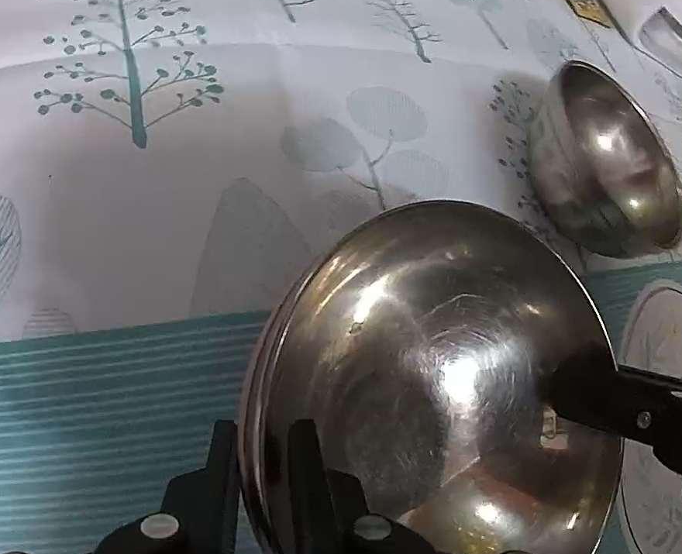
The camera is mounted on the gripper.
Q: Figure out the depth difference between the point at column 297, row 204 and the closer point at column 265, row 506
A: 103 millimeters
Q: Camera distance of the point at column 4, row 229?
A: 145 millimeters
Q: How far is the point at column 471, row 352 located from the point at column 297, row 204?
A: 92 millimeters
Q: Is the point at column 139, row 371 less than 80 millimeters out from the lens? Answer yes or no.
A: No
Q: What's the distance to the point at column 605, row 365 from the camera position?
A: 131 millimeters
